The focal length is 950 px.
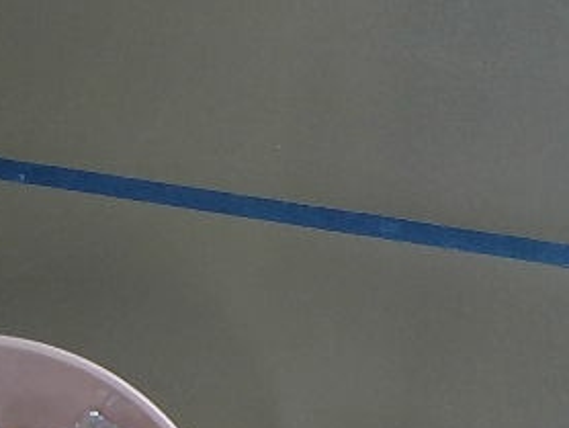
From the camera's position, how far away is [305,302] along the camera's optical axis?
41.5 centimetres

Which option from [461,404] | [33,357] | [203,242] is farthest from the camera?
[203,242]

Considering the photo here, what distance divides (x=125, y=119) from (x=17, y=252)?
76 mm

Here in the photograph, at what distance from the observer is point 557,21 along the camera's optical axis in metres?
0.431

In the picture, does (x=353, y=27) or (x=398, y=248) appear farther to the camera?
(x=353, y=27)

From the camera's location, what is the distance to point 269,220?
0.427 metres

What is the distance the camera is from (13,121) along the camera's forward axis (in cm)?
45.7

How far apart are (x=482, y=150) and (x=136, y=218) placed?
158 mm

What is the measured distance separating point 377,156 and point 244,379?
11.4 centimetres

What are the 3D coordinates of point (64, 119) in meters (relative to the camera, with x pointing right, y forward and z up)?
(-0.100, 0.454, 0.043)

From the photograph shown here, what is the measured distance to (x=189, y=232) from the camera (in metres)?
0.431

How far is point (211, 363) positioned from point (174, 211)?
2.77 inches

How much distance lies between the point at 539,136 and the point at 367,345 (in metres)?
0.122

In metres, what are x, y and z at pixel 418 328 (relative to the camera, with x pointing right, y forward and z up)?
(0.058, 0.404, -0.049)

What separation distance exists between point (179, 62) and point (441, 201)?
140 mm

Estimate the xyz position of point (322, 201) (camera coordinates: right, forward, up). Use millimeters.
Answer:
(17, 426, 6)

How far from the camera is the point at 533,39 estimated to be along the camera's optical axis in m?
0.431

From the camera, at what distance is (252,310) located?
41.7 cm

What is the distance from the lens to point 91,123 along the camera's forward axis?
1.480ft

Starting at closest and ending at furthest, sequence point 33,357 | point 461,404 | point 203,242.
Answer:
point 33,357 → point 461,404 → point 203,242

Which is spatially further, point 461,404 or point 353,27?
point 353,27

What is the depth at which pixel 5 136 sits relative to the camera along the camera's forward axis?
45.5 cm

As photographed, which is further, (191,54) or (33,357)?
(191,54)
